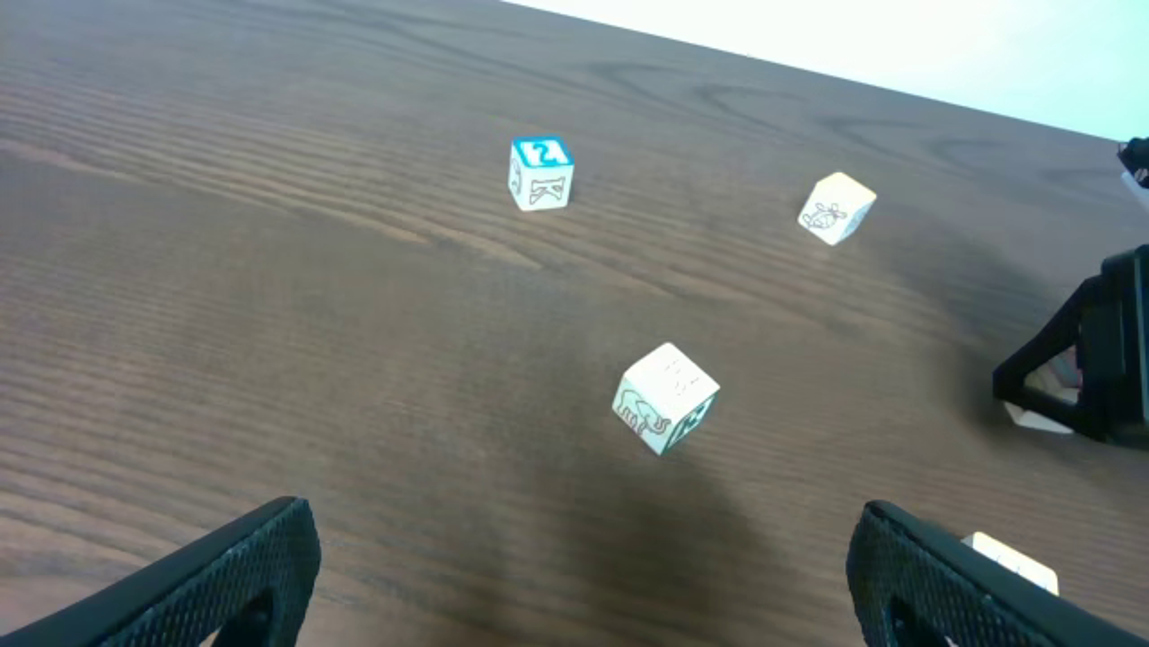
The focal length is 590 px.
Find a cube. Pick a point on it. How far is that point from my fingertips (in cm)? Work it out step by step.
Where the fingertips would meet: pixel (573, 531), depth: about 9.5 cm
Cube: pixel (665, 398), depth: about 23.4 cm
Forward = object depth - fingertip depth = 23.4 - 9.5 = 13.9 cm
Right of the fingertips: about 3.5 cm
Down from the fingertips: about -0.4 cm
Straight-line distance = sqrt(forward^2 + right^2 + down^2) = sqrt(13.9^2 + 3.5^2 + (-0.4)^2) = 14.3 cm
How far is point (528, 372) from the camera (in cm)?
26.8
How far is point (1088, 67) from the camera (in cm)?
54.7
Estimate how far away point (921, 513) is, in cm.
25.3
